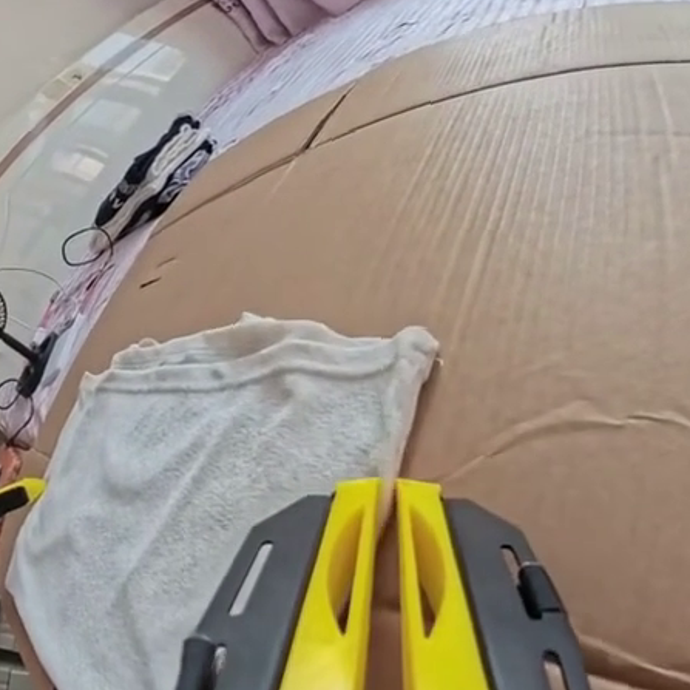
* **the surface at (133,533) depth (from camera):** 41.4 centimetres
* **spatial distance the surface at (202,414) to the surface at (133,533):** 15.2 centimetres
* **how much farther the surface at (315,139) is than the surface at (644,578):** 68.0 centimetres
* **d(the surface at (644,578), the surface at (513,488)):** 8.9 centimetres
* **camera-to-surface at (133,612) distance:** 33.9 centimetres
* **3D distance between the surface at (36,466) and the surface at (315,139):** 90.9 centimetres
* **the surface at (36,466) distance from lens:** 85.2 centimetres
